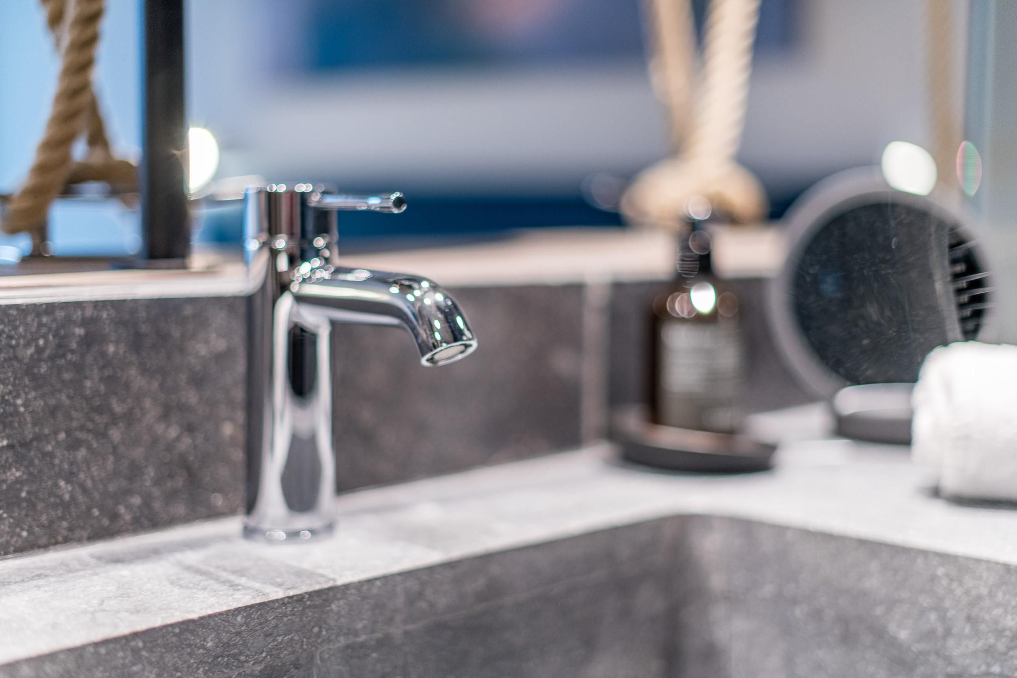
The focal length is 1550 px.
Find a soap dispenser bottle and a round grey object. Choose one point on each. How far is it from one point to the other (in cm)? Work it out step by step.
Soap dispenser bottle: at (697, 339), depth ≈ 109.6 cm
Round grey object: at (869, 284), depth ≈ 101.8 cm
Gap in the image plane ≈ 11.0 cm
Depth gap = 109.6 - 101.8 = 7.8 cm
Total distance = √(gap in the image plane² + depth gap²) = √(11.0² + 7.8²) = 13.5 cm
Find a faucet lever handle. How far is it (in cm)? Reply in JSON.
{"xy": [359, 202], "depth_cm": 84.6}
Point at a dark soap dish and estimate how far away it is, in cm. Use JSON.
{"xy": [684, 446], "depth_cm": 106.6}
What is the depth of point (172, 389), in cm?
89.6
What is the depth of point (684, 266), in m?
1.117
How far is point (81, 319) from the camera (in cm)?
85.6
